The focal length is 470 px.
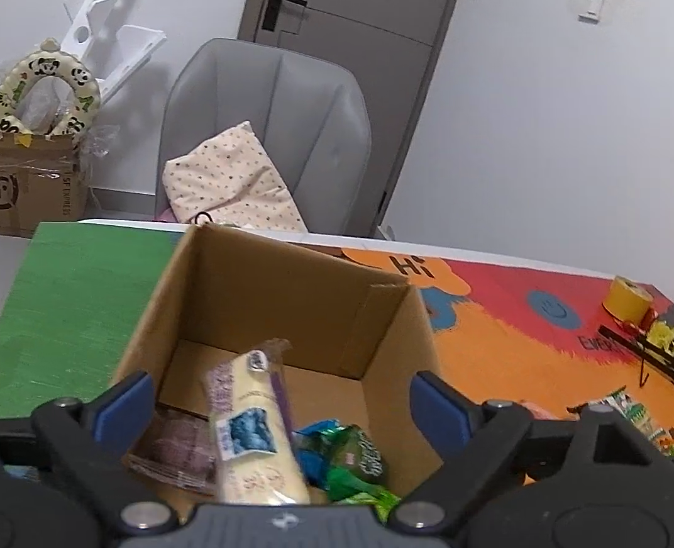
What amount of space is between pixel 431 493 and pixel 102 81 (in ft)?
5.956

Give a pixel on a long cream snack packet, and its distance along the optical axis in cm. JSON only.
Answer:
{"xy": [254, 430], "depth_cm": 23.3}

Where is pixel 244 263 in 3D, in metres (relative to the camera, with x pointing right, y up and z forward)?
(-0.062, 0.007, 0.310)

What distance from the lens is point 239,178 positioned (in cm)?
99.3

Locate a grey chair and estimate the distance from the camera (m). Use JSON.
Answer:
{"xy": [269, 122], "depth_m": 1.059}

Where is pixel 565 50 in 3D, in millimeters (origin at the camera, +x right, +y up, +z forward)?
(755, 703, 1258)

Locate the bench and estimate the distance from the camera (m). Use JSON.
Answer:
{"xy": [508, 343], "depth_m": 0.500}

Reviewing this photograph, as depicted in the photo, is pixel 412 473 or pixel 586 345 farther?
pixel 586 345

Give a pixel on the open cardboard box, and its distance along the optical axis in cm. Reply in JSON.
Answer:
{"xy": [288, 297], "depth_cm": 32.4}

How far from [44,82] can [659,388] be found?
177.6 cm

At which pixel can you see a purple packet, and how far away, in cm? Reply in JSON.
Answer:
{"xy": [178, 443], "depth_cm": 22.8}

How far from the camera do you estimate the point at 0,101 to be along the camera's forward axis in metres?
1.195

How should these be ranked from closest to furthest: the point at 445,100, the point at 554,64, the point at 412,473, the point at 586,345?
1. the point at 412,473
2. the point at 586,345
3. the point at 554,64
4. the point at 445,100

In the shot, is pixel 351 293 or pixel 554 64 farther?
pixel 554 64

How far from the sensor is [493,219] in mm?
1585

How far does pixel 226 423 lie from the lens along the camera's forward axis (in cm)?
23.9

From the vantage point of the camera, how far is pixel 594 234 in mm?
1178

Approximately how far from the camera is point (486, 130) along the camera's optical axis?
1644mm

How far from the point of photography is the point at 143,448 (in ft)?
0.723

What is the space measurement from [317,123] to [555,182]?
0.772 metres

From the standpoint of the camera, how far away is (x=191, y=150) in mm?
966

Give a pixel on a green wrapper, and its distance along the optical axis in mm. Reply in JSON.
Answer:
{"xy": [354, 465], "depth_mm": 237}

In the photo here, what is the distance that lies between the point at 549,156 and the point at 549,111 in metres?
0.154
